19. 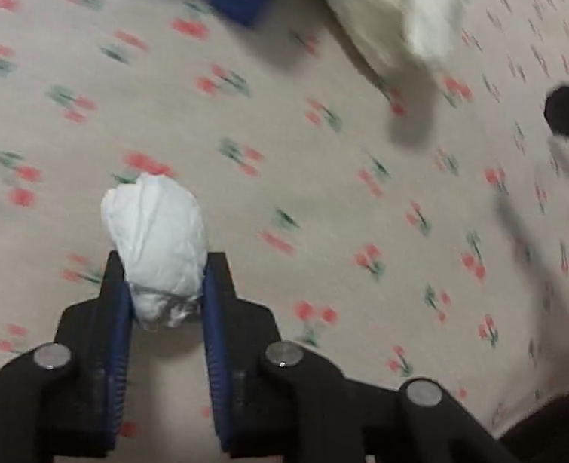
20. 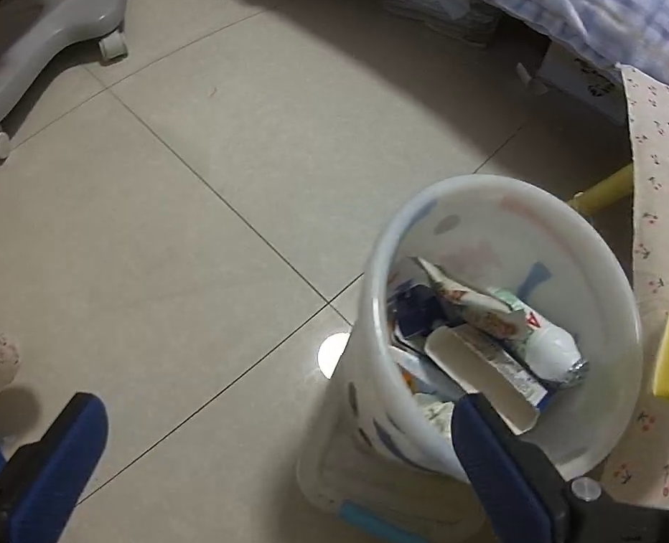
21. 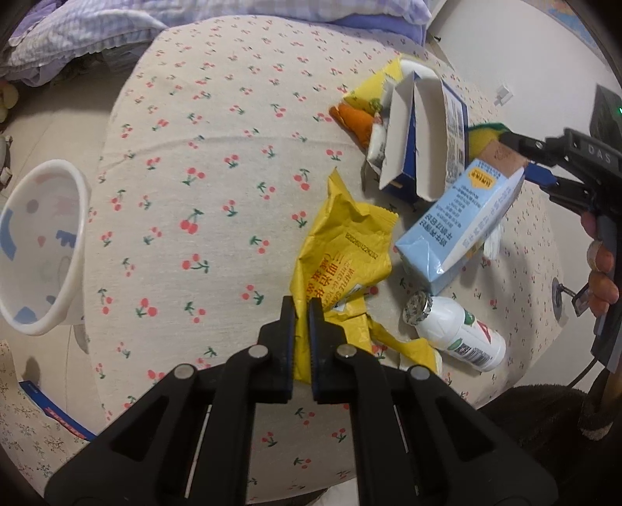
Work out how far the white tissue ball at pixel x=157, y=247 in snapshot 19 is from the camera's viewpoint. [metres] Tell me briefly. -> 0.10 m or so.
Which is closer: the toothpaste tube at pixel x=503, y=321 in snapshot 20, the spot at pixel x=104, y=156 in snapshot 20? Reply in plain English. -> The toothpaste tube at pixel x=503, y=321 in snapshot 20, by the look of it.
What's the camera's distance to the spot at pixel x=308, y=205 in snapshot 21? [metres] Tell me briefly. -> Roughly 0.17 m.
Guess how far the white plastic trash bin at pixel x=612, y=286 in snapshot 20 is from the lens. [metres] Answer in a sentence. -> Its depth is about 0.25 m.
